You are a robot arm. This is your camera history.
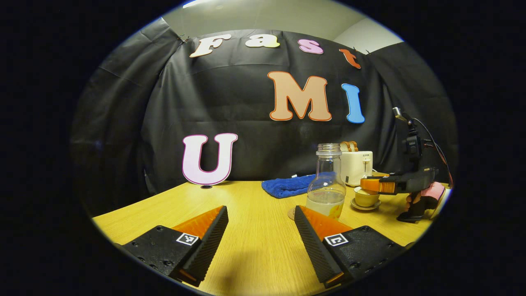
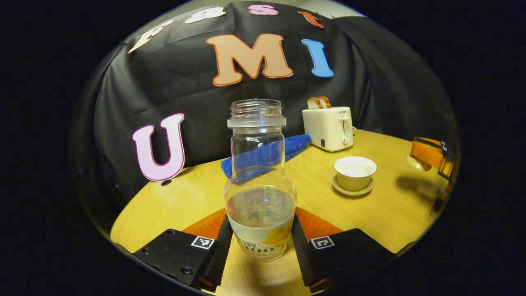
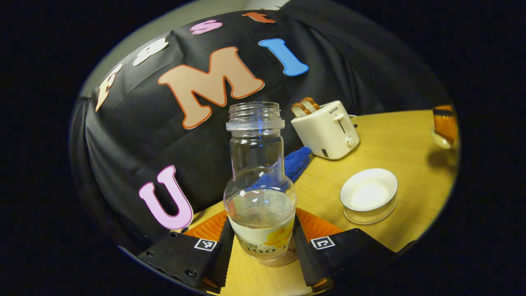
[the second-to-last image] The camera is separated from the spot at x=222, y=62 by 15.9 in.
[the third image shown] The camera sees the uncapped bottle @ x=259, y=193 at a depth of 3.2 in.
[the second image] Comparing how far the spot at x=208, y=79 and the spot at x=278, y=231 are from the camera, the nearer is the spot at x=278, y=231.
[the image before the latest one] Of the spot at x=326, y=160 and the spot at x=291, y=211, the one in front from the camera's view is the spot at x=291, y=211.
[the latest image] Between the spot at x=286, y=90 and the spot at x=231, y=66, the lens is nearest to the spot at x=231, y=66.
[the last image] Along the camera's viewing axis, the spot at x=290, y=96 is 20.9 in out.
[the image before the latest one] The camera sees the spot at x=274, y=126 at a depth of 3.1 in.
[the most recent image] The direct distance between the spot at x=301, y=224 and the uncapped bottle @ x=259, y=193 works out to 2.2 in.
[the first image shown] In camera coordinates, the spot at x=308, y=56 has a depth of 24.8 in.
